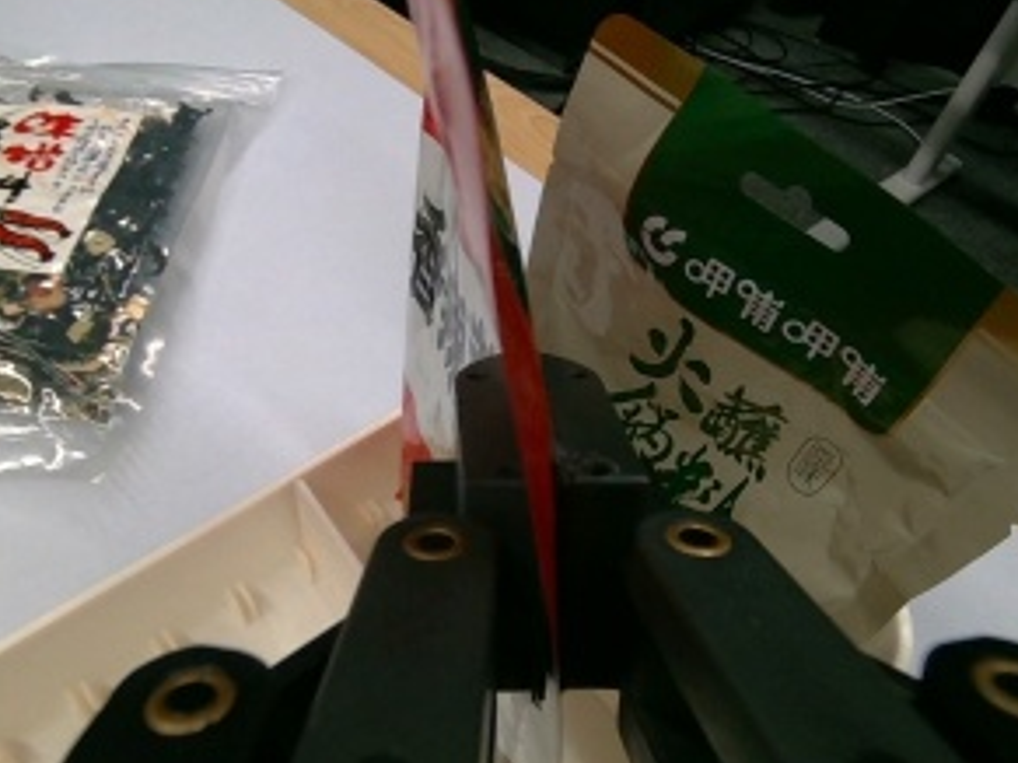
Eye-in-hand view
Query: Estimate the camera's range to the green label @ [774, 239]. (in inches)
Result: approximately 6.0 in
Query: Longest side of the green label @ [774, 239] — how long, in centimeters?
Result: approximately 7.2 cm
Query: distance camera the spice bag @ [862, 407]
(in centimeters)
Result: approximately 15.5 cm
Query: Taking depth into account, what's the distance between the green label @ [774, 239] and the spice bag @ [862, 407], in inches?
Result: approximately 1.5 in
